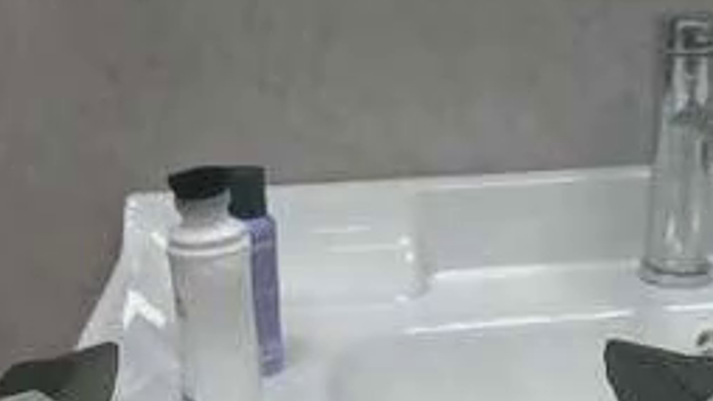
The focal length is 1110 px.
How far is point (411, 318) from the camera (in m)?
0.747
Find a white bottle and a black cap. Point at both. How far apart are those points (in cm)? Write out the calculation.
White bottle: at (206, 245), depth ≈ 50.9 cm
Black cap: at (206, 175), depth ≈ 52.1 cm
Offset across the image ≈ 3.2 cm
Depth offset = 52.1 − 50.9 = 1.2 cm
Distance = √(offset across the image² + depth offset²) = √(3.2² + 1.2²) = 3.4 cm
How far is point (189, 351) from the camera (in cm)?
52.1
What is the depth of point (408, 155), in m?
0.838
